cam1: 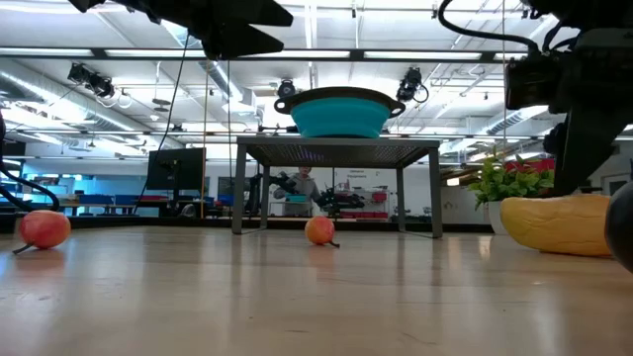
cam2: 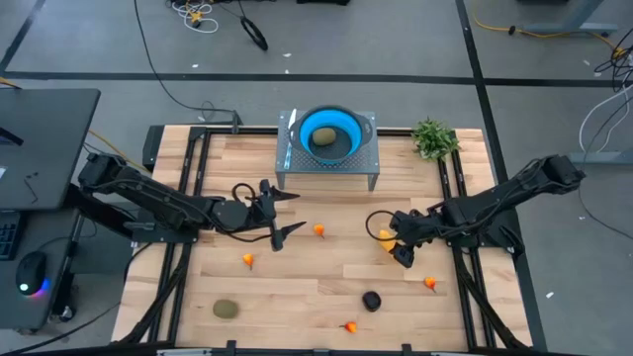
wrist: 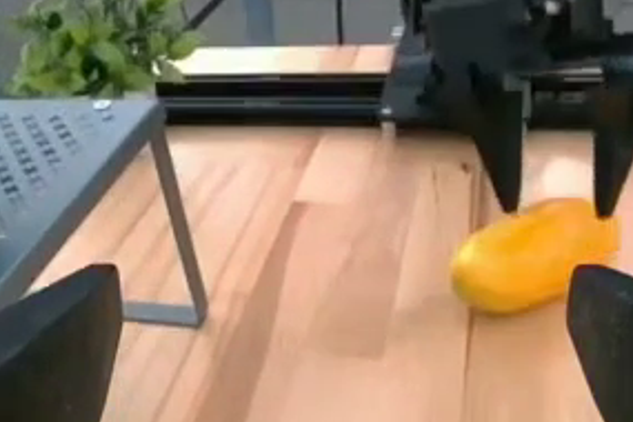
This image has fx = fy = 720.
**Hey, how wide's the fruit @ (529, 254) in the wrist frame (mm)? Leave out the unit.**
55

